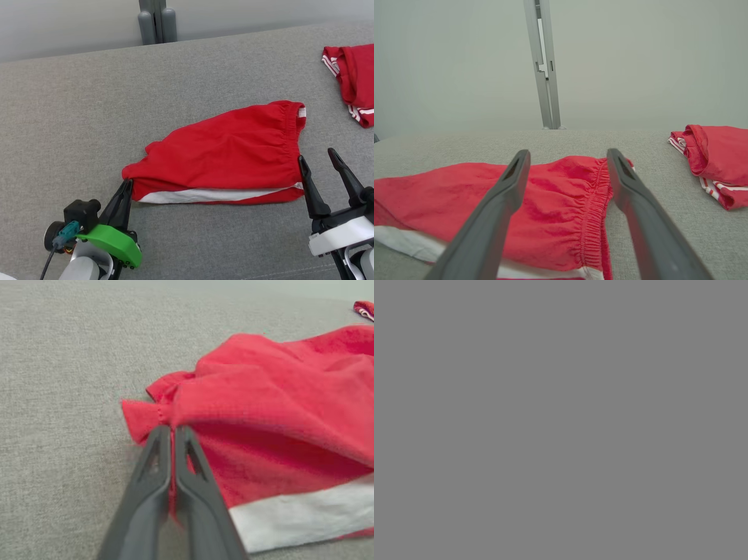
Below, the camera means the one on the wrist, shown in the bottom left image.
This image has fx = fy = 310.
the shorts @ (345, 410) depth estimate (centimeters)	15.8
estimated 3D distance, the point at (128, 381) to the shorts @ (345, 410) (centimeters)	13.1
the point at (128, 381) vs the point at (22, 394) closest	point at (22, 394)
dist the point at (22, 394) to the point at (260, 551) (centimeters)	15.9
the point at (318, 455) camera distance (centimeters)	15.1
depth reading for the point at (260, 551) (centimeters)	15.5
